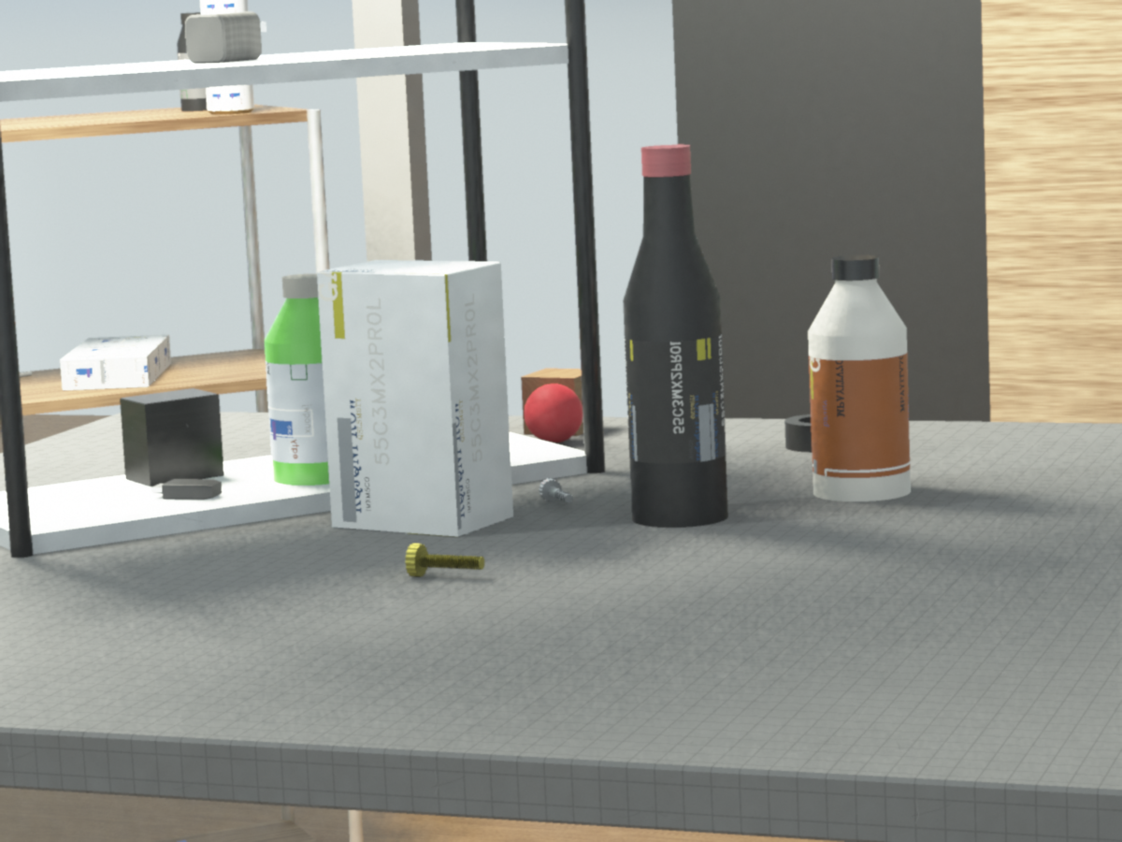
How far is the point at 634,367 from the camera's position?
1.774m

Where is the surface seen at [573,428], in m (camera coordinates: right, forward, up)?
(0.009, 2.089, -0.005)

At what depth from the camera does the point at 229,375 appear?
10.990 ft

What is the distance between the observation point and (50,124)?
10.605ft

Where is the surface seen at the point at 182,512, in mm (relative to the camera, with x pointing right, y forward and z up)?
(-239, 1836, -58)

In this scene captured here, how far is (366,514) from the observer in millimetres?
1810

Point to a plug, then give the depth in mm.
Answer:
(223, 37), 1868 mm

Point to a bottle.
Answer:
[858, 389]

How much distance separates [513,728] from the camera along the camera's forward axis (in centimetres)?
133.5

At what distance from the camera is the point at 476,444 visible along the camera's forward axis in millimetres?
1791

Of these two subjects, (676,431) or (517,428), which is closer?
(676,431)

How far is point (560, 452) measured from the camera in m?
1.991

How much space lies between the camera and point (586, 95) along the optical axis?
1.934 metres

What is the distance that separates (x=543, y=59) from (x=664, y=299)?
0.247m

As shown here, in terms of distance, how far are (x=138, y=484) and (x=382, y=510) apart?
0.222 metres

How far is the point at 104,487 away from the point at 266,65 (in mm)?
314

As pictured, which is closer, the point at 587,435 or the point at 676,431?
the point at 676,431

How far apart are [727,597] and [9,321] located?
1.590 feet
